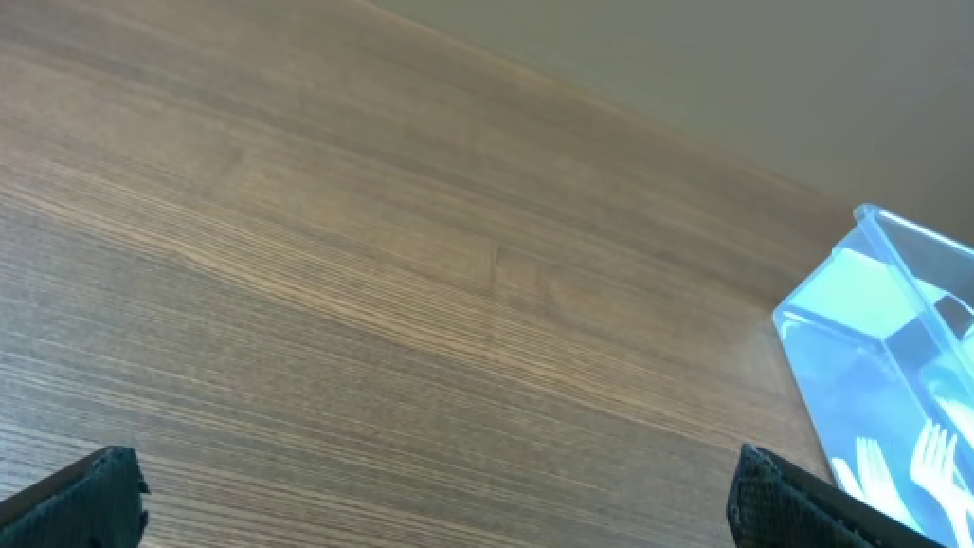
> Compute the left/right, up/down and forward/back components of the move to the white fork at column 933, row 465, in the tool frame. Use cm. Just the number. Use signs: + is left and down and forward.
(-30.7, 20.9, 21.3)
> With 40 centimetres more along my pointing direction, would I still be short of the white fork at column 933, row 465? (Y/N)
N.
